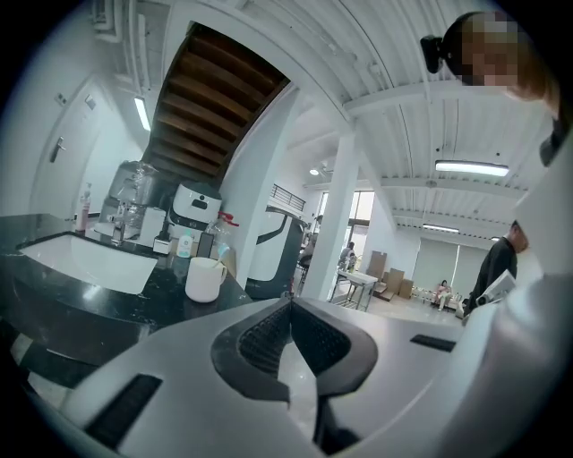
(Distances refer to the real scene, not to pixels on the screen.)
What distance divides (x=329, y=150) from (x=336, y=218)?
481.5 cm

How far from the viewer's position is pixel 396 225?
498.4cm

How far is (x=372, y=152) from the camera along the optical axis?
76.71 inches

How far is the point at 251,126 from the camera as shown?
1.836 meters

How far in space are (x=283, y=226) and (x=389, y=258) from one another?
6.000 metres

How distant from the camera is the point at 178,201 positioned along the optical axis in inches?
46.14

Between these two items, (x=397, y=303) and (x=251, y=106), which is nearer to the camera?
(x=251, y=106)

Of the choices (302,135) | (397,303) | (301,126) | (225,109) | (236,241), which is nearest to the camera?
(236,241)

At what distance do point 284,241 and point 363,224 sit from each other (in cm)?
623.7

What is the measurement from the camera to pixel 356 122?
4.848ft

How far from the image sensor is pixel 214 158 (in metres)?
1.848

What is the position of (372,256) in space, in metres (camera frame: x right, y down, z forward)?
(3.956, 1.272, 5.652)

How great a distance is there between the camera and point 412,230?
4644mm

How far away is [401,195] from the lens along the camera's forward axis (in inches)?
113.26

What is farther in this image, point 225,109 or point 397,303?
point 397,303

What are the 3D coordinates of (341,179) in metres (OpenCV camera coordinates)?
(0.642, -0.603, 1.511)

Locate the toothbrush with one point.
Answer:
[222, 250]

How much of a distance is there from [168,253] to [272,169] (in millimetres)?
913
